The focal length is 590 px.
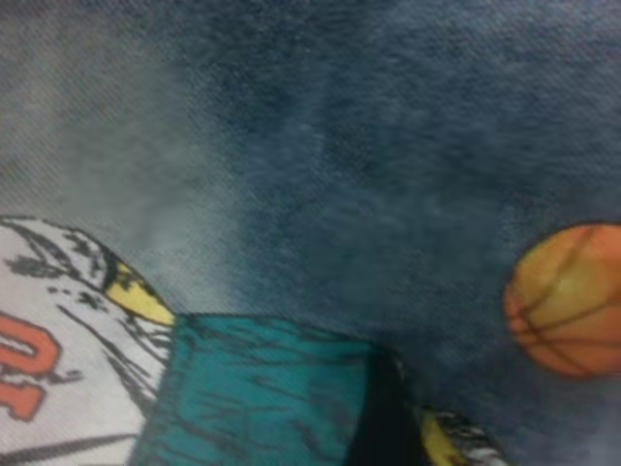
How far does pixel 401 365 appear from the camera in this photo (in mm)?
120

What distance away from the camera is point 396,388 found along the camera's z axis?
0.107 meters

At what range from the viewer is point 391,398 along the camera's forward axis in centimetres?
10.3

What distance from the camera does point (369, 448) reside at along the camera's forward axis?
89 mm
